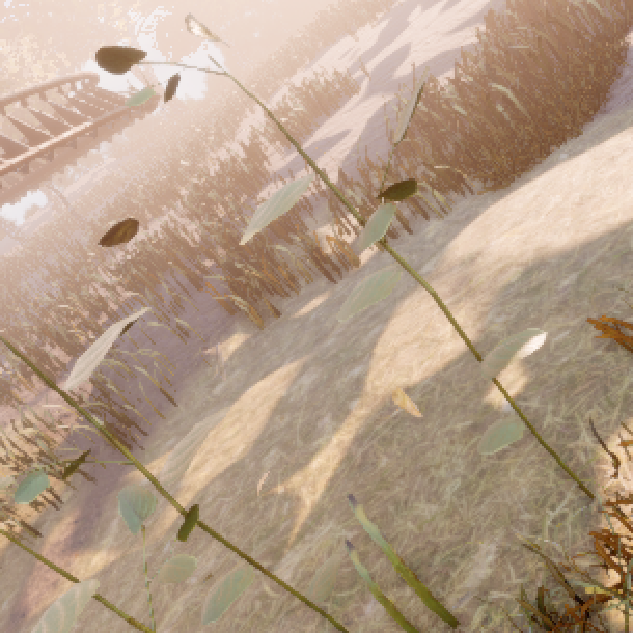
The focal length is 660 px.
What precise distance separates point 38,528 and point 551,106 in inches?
463

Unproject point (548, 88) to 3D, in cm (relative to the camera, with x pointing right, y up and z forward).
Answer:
(405, 392, 1148)

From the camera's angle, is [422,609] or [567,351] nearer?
[422,609]

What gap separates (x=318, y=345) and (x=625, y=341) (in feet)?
20.7

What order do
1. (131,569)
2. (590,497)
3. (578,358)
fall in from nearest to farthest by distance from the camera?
(590,497) → (578,358) → (131,569)

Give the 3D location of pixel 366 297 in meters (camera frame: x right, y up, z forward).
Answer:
(0.25, 0.08, 3.20)

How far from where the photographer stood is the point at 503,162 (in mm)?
9774

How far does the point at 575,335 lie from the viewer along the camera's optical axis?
4999 mm

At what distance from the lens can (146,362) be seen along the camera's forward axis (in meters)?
15.6

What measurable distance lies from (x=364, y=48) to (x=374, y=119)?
34.4ft

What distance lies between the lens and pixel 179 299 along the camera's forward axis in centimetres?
1738

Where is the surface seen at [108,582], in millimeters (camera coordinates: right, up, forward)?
(-2683, -3483, 8658)

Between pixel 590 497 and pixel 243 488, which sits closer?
pixel 590 497

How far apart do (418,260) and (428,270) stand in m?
0.81

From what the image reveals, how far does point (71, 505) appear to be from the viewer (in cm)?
1250

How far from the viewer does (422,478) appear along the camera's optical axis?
5007 millimetres

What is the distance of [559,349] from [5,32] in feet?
228

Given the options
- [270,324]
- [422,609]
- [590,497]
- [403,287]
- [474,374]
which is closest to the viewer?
[590,497]

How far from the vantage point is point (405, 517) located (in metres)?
4.75

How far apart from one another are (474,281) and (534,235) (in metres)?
0.81

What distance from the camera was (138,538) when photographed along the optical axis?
9.18 m

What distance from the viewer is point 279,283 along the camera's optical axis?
13458mm

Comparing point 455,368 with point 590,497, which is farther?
point 455,368
